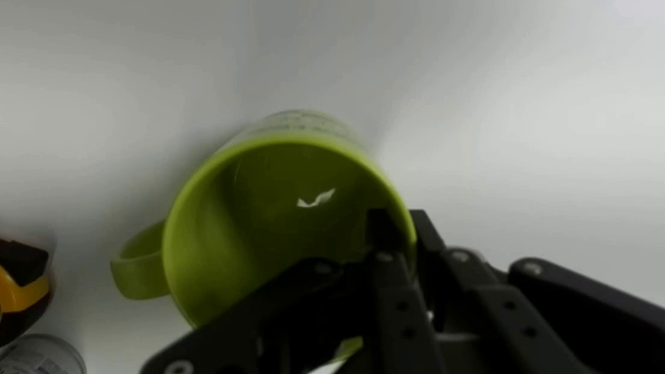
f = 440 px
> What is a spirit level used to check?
It checks whether a surface is perfectly horizontal or vertical.
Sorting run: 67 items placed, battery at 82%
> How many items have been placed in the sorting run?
67 items
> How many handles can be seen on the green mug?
Just one
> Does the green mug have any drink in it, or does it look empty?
It looks empty of any drink.
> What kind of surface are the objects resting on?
They are on a plain, whitish surface.
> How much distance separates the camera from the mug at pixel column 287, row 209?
Looks like 24.1 centimetres.
